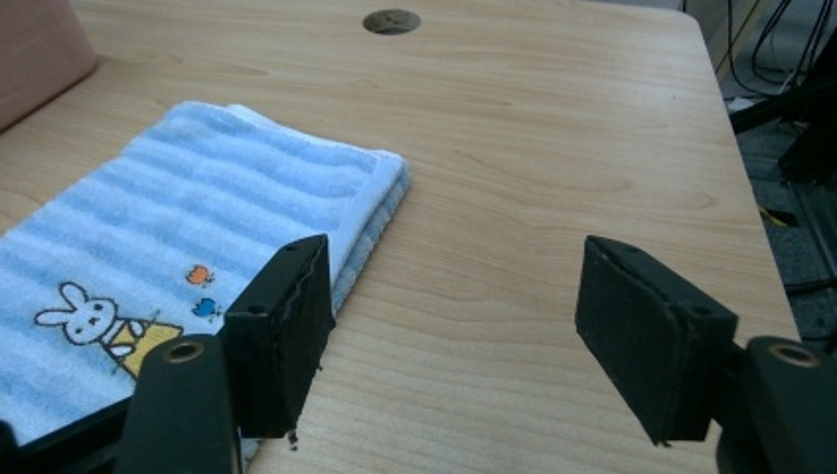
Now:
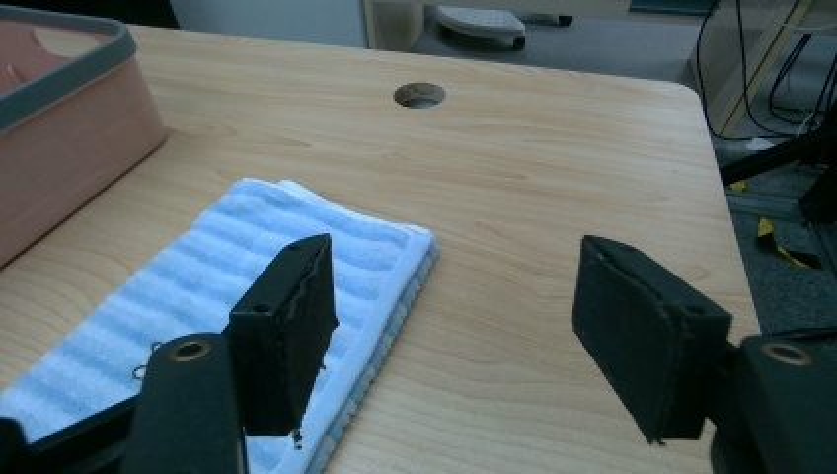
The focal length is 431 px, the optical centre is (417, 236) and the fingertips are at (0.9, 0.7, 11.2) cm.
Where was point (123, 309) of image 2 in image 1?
[25, 245]
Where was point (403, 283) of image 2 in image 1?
[369, 211]
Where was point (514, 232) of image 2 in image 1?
[497, 160]
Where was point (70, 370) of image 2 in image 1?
out of view
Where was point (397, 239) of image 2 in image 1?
[362, 163]
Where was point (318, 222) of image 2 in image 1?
[271, 148]
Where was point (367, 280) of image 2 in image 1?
[327, 210]
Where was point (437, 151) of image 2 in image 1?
[410, 77]
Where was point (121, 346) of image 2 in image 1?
[19, 287]
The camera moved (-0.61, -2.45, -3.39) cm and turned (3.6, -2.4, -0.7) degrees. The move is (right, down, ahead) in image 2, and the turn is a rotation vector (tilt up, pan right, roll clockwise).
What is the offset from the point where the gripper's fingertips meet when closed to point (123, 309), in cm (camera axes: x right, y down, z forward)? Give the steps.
Same point in image 1: (25, 245)
Lens distortion: small
With the camera's turn undone = (25, 245) rotated by (-3.6, 2.4, 0.7) degrees = (56, 267)
Parallax in x = 56 - 123 = -67 px
Pixels from centre = 56 - 417 = -361 px
Depth = (focal length × move right - pixels from centre × move ahead) / parallax = (431 × (-0.61) - (-361) × (-3.39)) / (-67) = (-262.91 - 1223.79) / (-67) = -1486.7 / (-67) = 22.2 cm
Right of the camera ≈ -15.4 cm
Down from the camera ≈ 3.8 cm
From the fingertips = (right, down, depth) - fingertips = (-15.4, 3.8, 22.2) - (0.9, 0.7, 11.2) = (-16.3, 3.1, 11.0) cm
Would the fingertips close on that exact spot? no
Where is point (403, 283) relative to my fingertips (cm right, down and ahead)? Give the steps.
Same point in image 1: (369, 211)
Lens distortion: small
With the camera's turn undone = (369, 211) rotated by (-3.6, 2.4, 0.7) degrees = (387, 238)
Parallax in y = 238 - 283 = -45 px
Pixels from centre = 238 - 236 = 2 px
Depth = (focal length × move down - pixels from centre × move ahead) / parallax = (431 × (-2.45) - 2 × (-3.39)) / (-45) = (-1055.95 - (-6.78)) / (-45) = -1049.17 / (-45) = 23.3 cm
Right of the camera = (x - centre x) × depth / focal length = (403 - 417) × 23.3 / 431 = -0.8 cm
Down from the camera = (y - centre y) × depth / focal length = (283 - 236) × 23.3 / 431 = 2.5 cm
From the fingertips = (right, down, depth) - fingertips = (-0.8, 2.5, 23.3) - (0.9, 0.7, 11.2) = (-1.7, 1.8, 12.1) cm
Would the fingertips close on that exact spot? no
